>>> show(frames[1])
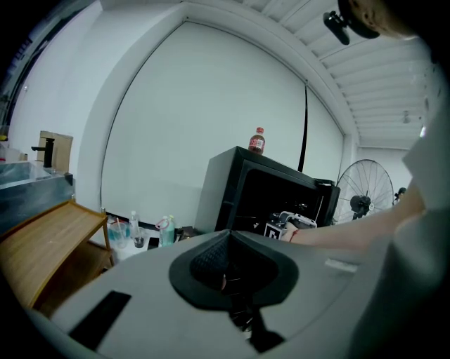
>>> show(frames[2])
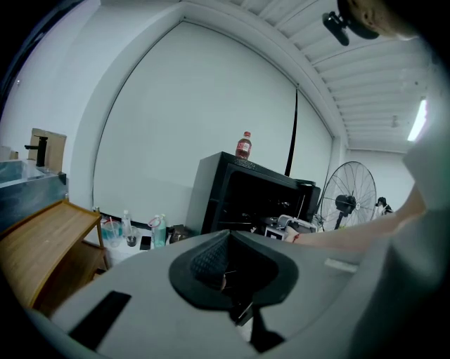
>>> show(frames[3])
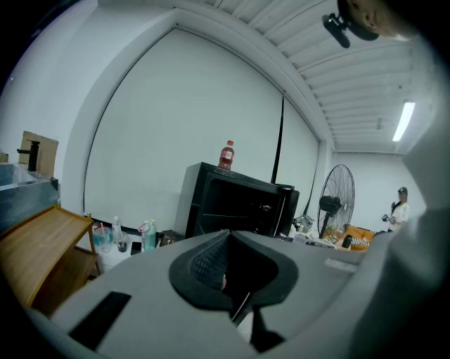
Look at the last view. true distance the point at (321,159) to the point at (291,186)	110 in
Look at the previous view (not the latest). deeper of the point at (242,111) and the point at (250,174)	the point at (242,111)
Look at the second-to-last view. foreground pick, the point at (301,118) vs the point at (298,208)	the point at (298,208)
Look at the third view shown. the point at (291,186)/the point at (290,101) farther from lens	the point at (290,101)
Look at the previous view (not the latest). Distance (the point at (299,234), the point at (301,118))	67 in
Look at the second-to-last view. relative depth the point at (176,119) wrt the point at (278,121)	-15 in
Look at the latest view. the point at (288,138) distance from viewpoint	55 in
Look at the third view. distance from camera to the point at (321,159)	84 in
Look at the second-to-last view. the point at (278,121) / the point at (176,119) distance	40 in
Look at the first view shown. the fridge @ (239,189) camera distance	8 in
